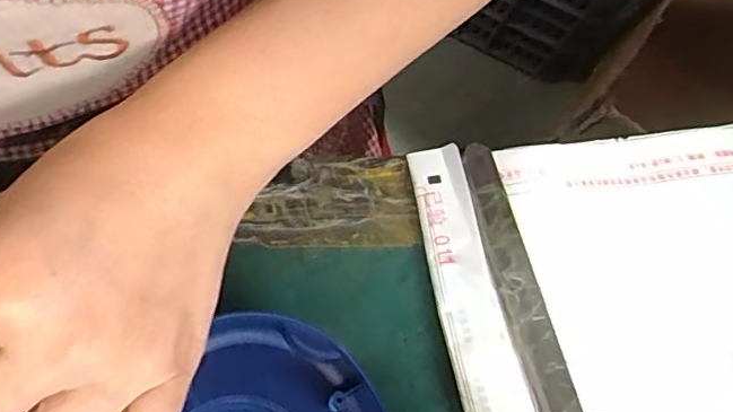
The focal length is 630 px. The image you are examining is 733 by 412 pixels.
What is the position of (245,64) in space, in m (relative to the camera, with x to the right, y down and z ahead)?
(-0.038, -0.044, 0.191)

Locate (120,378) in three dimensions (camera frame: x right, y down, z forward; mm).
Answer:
(-67, 46, 166)

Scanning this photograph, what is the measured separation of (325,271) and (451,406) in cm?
7.7

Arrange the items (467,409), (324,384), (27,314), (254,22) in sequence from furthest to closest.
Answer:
(467,409)
(324,384)
(254,22)
(27,314)

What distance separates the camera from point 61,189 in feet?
0.530

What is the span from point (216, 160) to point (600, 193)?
20.8 cm

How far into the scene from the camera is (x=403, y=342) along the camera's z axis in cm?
28.7

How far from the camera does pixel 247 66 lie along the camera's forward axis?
19.1 cm

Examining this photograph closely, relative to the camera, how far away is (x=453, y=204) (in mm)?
296

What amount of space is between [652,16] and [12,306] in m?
1.007

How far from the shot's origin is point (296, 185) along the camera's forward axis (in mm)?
292

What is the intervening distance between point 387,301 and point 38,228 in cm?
16.9

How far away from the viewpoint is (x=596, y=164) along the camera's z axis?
32.5cm

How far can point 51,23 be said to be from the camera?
0.163m

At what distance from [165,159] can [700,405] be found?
0.252 metres

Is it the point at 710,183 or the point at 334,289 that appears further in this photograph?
the point at 710,183

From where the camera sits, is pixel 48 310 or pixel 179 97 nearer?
pixel 48 310

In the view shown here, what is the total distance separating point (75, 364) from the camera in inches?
6.11

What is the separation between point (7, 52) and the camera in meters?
0.175

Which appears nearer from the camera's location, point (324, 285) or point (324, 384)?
point (324, 384)

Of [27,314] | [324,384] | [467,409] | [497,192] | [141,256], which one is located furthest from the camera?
[497,192]

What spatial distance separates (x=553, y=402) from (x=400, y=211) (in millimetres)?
101

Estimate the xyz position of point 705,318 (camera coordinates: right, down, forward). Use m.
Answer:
(0.148, 0.049, 0.313)
